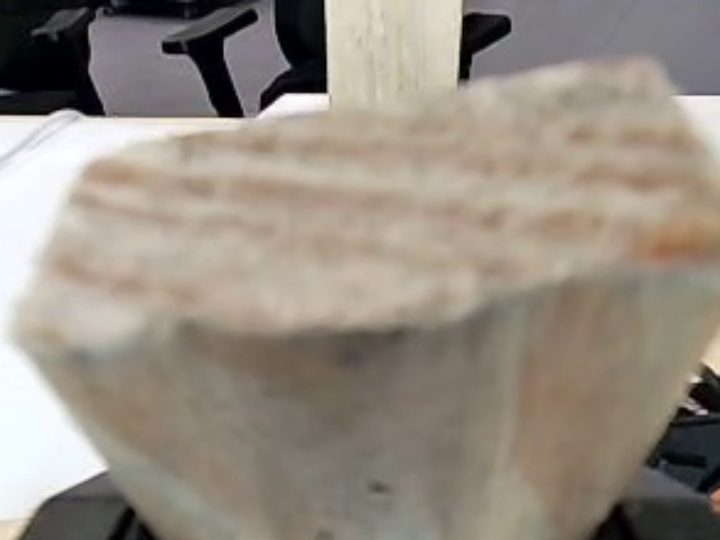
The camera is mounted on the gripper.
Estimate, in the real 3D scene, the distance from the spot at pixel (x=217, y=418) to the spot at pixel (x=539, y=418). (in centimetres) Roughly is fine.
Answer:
about 3 centimeters
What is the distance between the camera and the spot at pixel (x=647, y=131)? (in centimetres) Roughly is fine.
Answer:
about 6 centimeters
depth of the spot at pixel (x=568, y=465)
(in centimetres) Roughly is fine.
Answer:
about 6 centimeters
